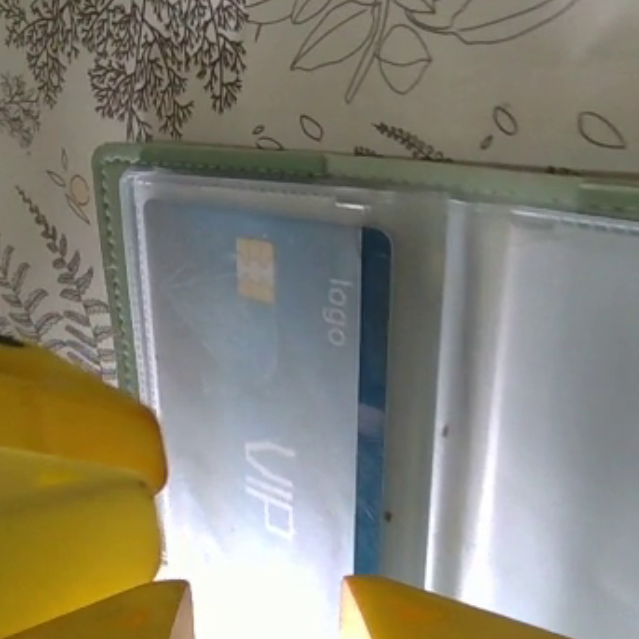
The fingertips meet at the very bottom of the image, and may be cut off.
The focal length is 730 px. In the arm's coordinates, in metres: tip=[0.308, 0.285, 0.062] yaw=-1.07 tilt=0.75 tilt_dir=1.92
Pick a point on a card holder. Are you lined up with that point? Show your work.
Card holder: pixel (619, 380)
Where the gripper would land if it went straight down: (426, 489)
Gap right in the picture ≈ 0.027 m
Gap up in the picture ≈ 0.026 m
Picture right, in the arm's axes = (cos(yaw), sin(yaw)) = (cos(-1.07), sin(-1.07)) = (0.480, -0.877)
Picture up, in the arm's axes = (-sin(yaw), cos(yaw)) = (0.877, 0.480)
Move = gap right · picture right + gap up · picture up = 0.027 · (0.480, -0.877) + 0.026 · (0.877, 0.480) = (0.036, -0.011) m
New position = tip + move = (0.308, 0.285) + (0.036, -0.011) = (0.344, 0.274) m
Distance to move = √(0.036² + (-0.011)²) = 0.038 m
Lined up (within 0.02 m)? 0.038 ≥ 0.02, so no
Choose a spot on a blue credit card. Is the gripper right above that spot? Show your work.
Blue credit card: pixel (267, 306)
Where the gripper would land if it went straight down: (426, 489)
Gap right in the picture ≈ -0.030 m
Gap up in the picture ≈ 0.027 m
Picture right, in the arm's axes = (cos(yaw), sin(yaw)) = (cos(-1.07), sin(-1.07)) = (0.480, -0.877)
Picture up, in the arm's axes = (-sin(yaw), cos(yaw)) = (0.877, 0.480)
Move = gap right · picture right + gap up · picture up = -0.030 · (0.480, -0.877) + 0.027 · (0.877, 0.480) = (0.009, 0.039) m
New position = tip + move = (0.308, 0.285) + (0.009, 0.039) = (0.317, 0.324) m
Distance to move = √(0.009² + 0.039²) = 0.040 m
Lined up (within 0.02 m)? 0.040 ≥ 0.02, so no
